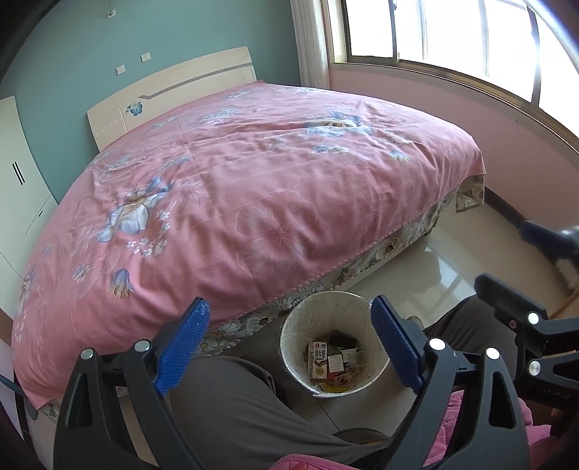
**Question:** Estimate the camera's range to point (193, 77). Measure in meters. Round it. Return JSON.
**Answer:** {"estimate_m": 1.57}

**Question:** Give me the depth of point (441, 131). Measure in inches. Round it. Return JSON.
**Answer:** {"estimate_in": 21}

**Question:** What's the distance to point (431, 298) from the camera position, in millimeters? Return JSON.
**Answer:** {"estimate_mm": 737}

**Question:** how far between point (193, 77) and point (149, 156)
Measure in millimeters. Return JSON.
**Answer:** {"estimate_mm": 1575}

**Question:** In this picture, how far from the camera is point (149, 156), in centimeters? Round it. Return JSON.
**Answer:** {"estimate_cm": 71}

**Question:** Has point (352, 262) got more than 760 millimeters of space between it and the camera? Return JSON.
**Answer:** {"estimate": false}

